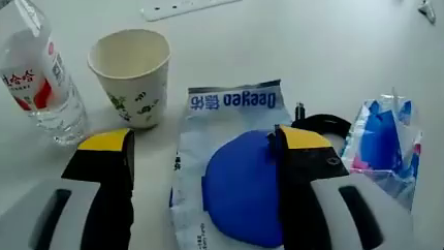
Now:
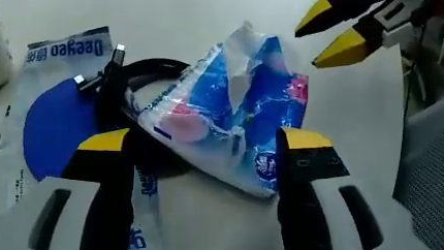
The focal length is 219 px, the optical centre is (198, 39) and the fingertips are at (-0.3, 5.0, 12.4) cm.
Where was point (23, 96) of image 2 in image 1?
[193, 147]
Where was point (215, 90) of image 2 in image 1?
[376, 146]
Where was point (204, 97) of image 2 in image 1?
[368, 153]
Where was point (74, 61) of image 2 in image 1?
[248, 112]
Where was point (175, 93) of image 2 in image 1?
[348, 150]
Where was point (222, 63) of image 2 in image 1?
[374, 122]
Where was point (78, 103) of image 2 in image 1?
[266, 160]
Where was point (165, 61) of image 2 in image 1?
[327, 117]
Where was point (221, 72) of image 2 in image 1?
[376, 130]
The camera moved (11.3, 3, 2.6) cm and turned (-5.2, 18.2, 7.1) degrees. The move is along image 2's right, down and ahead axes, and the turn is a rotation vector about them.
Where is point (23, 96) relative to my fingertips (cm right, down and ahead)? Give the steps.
In image 1: (193, 147)
Lens distortion: too large to triangulate
Estimated depth: about 15.2 cm
Right of the camera: about -16.5 cm
Down from the camera: about 5.4 cm
Offset = (right, down, depth) - fingertips = (-16.5, 5.4, 15.2) - (-0.3, 5.0, 12.4) = (-16.2, 0.4, 2.8) cm
Between the fingers? no
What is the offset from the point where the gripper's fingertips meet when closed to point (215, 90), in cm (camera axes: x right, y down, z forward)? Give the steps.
In image 1: (376, 146)
Lens distortion: too large to triangulate
Estimated depth: about 17.1 cm
Right of the camera = (x - centre x) * depth / focal length = (215 - 198) * 17.1 / 219 = 1.3 cm
Down from the camera = (y - centre y) * depth / focal length = (90 - 39) * 17.1 / 219 = 4.0 cm
Offset = (right, down, depth) - fingertips = (1.3, 4.0, 17.1) - (-0.3, 5.0, 12.4) = (1.6, -1.0, 4.7) cm
Between the fingers? no
